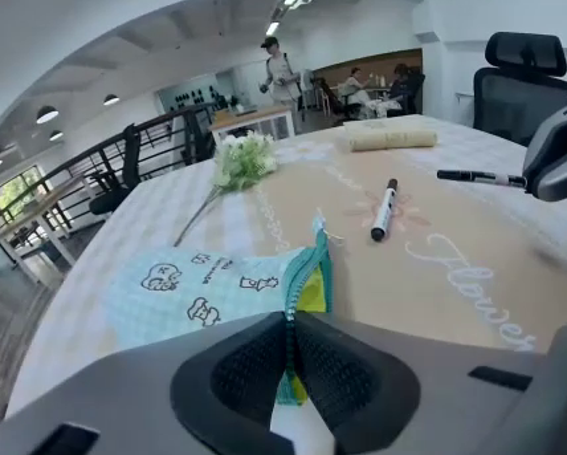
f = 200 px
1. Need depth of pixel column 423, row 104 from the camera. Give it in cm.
The camera is 266.5 cm from pixel column 423, row 104.
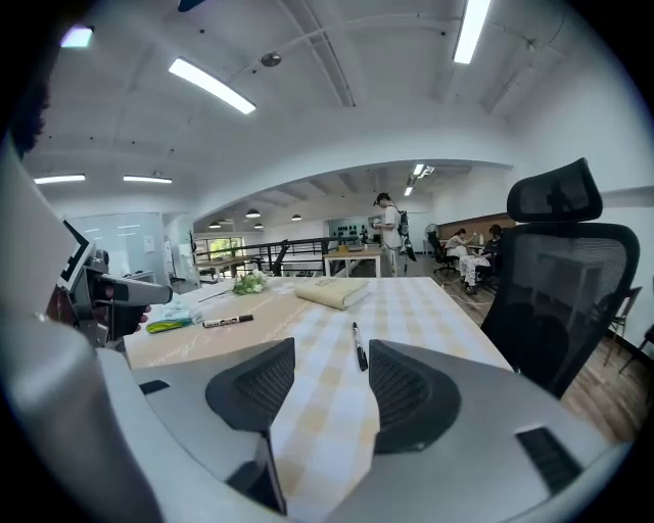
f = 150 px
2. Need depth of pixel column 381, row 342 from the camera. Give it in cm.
The camera is 9.3 cm from pixel column 381, row 342.
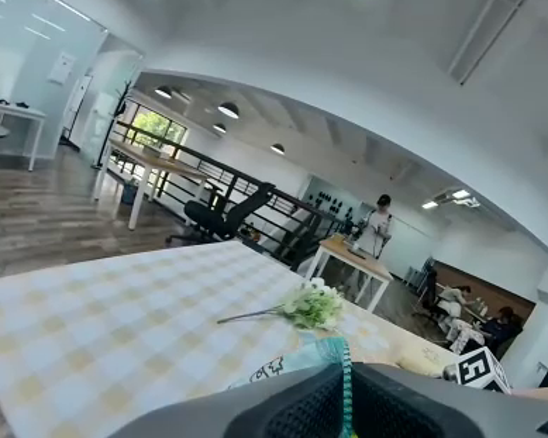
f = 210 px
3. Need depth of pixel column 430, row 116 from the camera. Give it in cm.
The camera is 222.9 cm from pixel column 430, row 116.
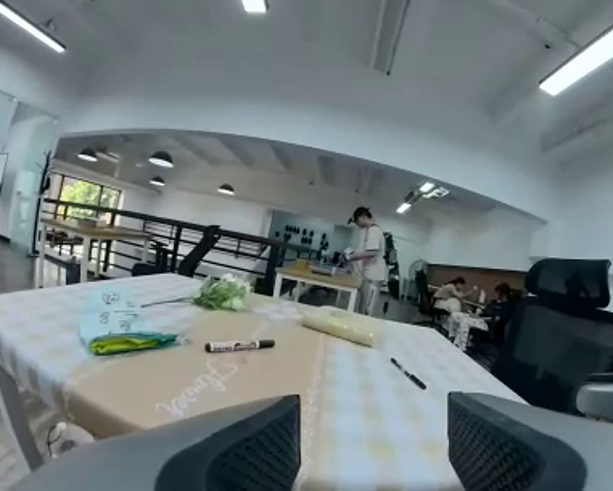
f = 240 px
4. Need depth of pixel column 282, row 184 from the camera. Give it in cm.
The camera is 571.5 cm from pixel column 282, row 184.
